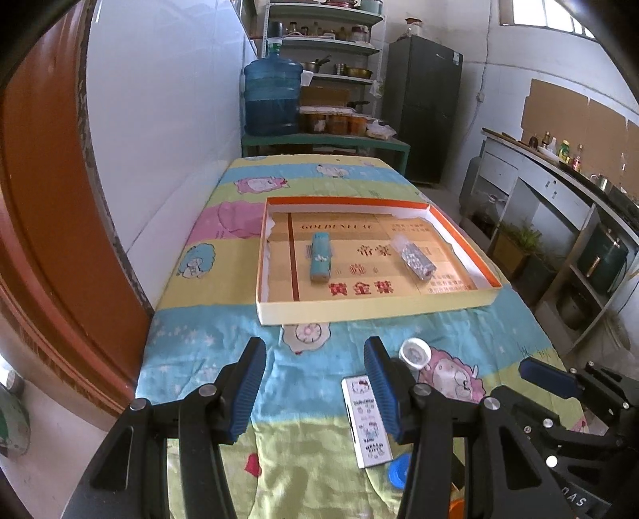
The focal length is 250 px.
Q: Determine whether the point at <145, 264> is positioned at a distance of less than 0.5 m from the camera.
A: Yes.
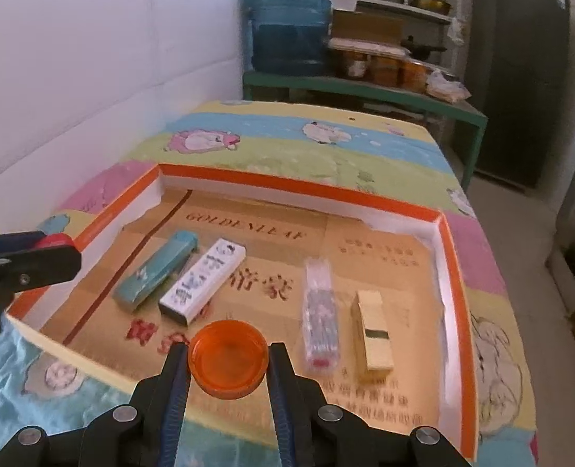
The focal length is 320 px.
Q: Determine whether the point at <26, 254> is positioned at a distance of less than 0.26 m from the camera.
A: Yes.
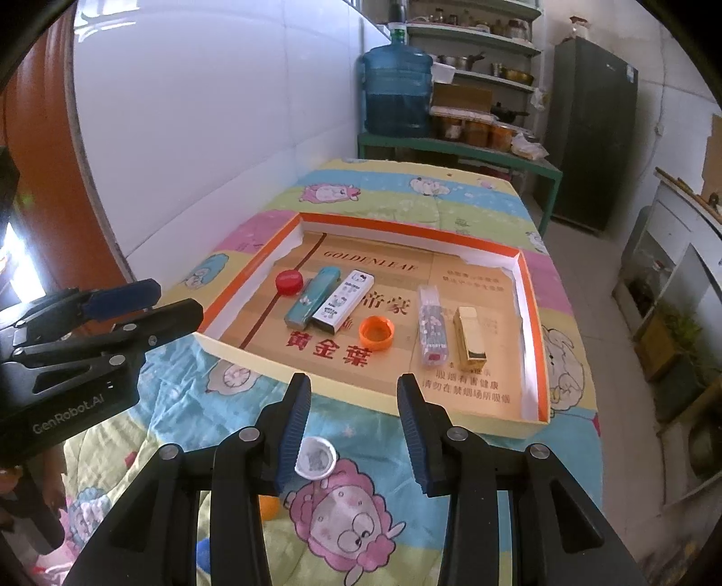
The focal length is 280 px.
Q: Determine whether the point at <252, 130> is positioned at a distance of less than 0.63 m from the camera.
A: Yes.
